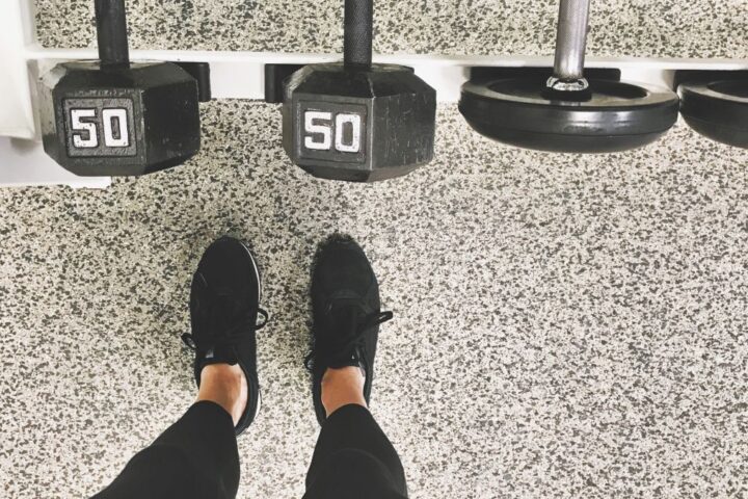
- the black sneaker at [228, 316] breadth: 9.4 centimeters
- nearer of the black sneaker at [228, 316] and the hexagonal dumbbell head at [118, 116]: the hexagonal dumbbell head
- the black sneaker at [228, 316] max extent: 25.6 centimeters
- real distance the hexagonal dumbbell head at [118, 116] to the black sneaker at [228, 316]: 38.3 centimeters
